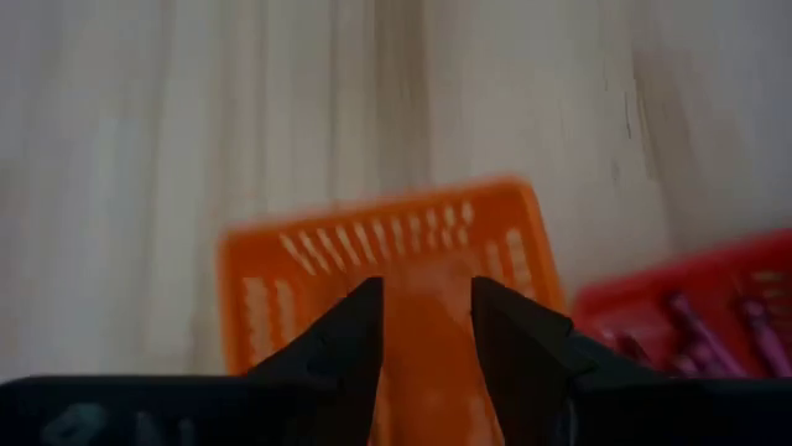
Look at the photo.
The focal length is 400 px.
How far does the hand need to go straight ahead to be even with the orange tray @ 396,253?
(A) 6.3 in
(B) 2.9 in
B
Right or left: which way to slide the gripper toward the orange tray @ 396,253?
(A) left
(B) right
A
